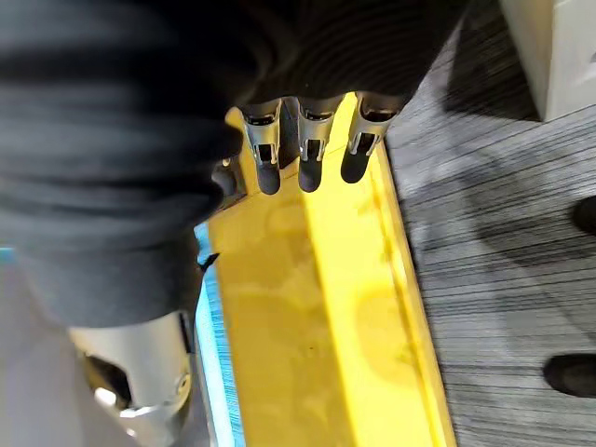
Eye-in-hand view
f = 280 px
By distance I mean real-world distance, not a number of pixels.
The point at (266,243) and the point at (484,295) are 41.7 cm apart.
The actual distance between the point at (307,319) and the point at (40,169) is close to 49.1 cm.
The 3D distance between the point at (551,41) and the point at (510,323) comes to 43.8 cm.
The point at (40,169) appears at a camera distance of 4.1 cm.
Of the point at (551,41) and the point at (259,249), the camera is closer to the point at (551,41).
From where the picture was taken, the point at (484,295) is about 51.3 cm away.
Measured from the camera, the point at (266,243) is 56.0 cm away.
